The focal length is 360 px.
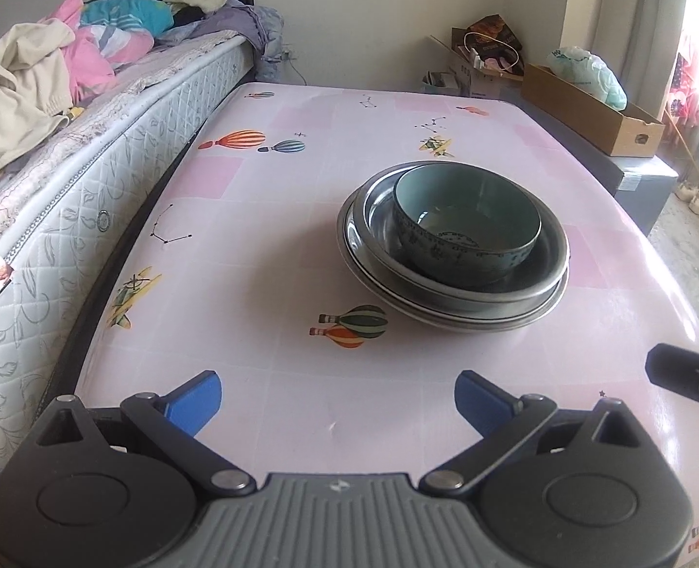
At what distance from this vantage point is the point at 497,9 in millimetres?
1394

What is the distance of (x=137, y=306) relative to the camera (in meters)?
0.269

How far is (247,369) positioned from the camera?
0.239m

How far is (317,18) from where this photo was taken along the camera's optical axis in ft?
4.929

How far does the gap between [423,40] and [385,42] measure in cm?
20.4

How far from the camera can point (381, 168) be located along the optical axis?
1.397 ft

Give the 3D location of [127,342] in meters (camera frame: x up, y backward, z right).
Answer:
(-0.046, -0.246, -0.176)

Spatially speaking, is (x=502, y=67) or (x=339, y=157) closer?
(x=339, y=157)

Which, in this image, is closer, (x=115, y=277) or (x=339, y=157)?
(x=339, y=157)

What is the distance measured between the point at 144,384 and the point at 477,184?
0.312 m

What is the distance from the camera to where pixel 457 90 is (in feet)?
4.954

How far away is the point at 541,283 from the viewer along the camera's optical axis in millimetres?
223

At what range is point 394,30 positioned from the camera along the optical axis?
1.553 m

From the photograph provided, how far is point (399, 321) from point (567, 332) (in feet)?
0.475

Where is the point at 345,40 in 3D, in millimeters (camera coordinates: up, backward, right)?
(1288, -1596, -10)

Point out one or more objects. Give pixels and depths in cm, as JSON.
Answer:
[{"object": "shallow steel bowl", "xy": [549, 274], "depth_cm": 23.0}, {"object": "round teal ceramic bowl", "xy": [466, 223], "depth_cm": 29.6}, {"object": "pink table", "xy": [257, 259], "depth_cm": 31.1}, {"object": "wider steel plate", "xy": [432, 313], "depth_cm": 22.7}]

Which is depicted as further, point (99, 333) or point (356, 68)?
point (356, 68)

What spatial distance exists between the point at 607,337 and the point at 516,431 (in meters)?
0.260
